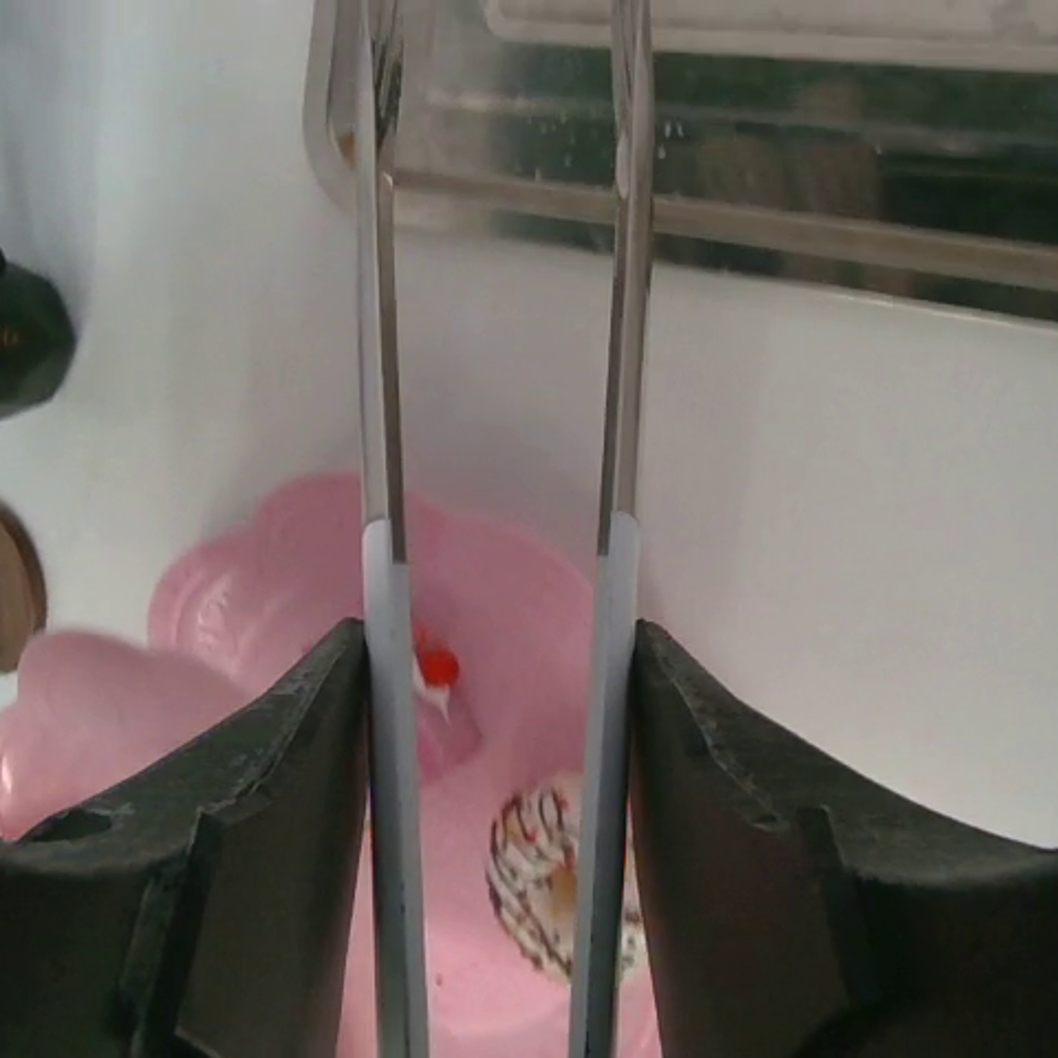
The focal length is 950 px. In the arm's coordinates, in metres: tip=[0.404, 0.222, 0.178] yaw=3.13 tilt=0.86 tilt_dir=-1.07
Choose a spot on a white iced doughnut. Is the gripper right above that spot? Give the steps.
White iced doughnut: at (541, 816)
Going straight down, the gripper lands at: (774, 506)
Offset right in the image ≈ -0.063 m
Offset up in the image ≈ -0.103 m
Image right, in the arm's axes = (cos(yaw), sin(yaw)) = (cos(3.13), sin(3.13)) = (-1.000, 0.012)
Image up, in the arm's axes = (-sin(yaw), cos(yaw)) = (-0.012, -1.000)
Move = offset right * image right + offset up * image up = -0.063 * (-1.000, 0.012) + (-0.103) * (-0.012, -1.000) = (0.064, 0.102) m
New position = tip + move = (0.404, 0.222) + (0.064, 0.102) = (0.468, 0.324) m
Distance to move = sqrt(0.064^2 + 0.102^2) = 0.120 m
Lined up (within 0.02 m)? 0.120 >= 0.02, so no
